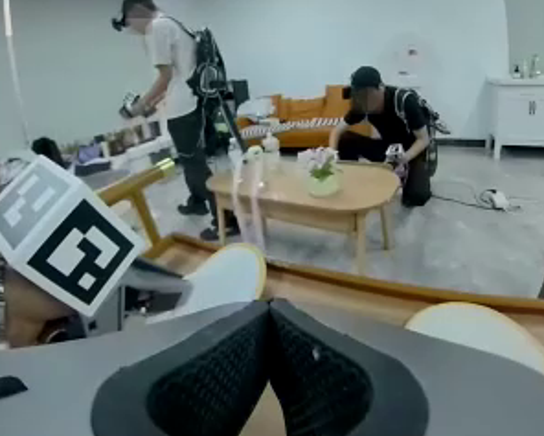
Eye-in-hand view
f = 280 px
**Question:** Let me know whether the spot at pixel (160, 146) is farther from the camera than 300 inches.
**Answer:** No.

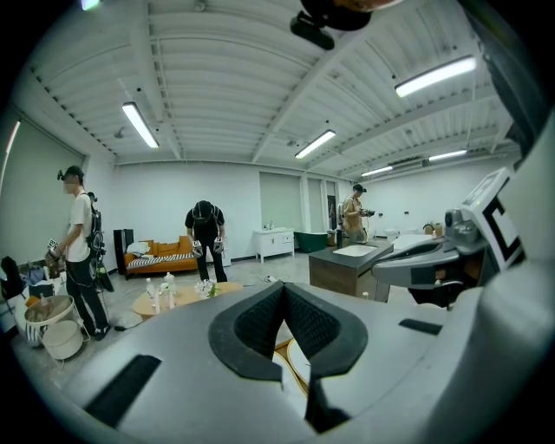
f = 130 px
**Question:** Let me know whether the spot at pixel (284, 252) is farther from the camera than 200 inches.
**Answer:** No.

